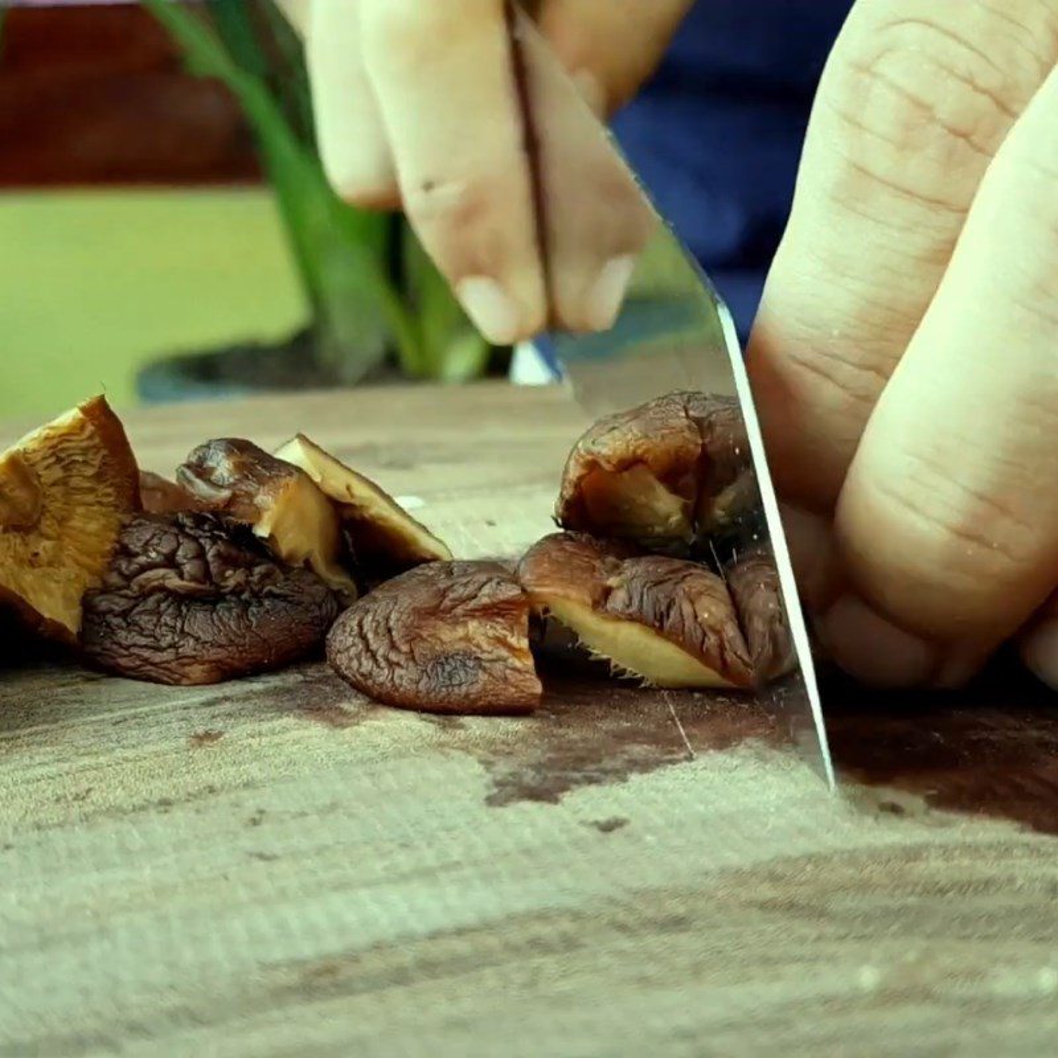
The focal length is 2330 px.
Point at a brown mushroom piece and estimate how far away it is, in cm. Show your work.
Pixel: (201, 603)
Edge pixels: (85, 603), (336, 606)
Size in the image = sqrt((336 - 85)^2 + (606 - 603)^2) = 251 px
Physical size: about 3.5 cm
Distance from the camera = focal length * physical size / size in the image = 2330 * 3.5 / 251 = 32.5 cm
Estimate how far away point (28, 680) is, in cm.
32.7
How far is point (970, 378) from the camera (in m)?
0.295
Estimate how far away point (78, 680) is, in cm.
32.6
